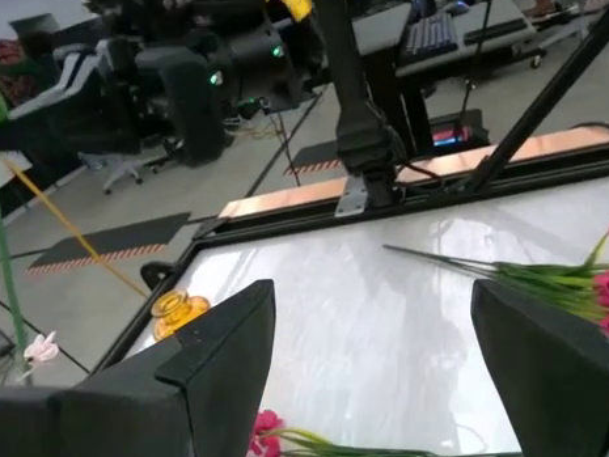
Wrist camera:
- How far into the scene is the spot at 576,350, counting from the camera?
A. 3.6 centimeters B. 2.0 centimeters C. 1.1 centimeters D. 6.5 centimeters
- D
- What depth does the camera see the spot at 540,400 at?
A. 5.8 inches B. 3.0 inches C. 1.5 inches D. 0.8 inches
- B
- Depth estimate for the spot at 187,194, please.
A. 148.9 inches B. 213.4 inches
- A
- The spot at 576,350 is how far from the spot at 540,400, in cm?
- 1.7 centimeters
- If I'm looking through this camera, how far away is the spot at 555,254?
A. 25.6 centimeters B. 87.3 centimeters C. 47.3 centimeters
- C
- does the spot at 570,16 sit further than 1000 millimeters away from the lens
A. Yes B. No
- A
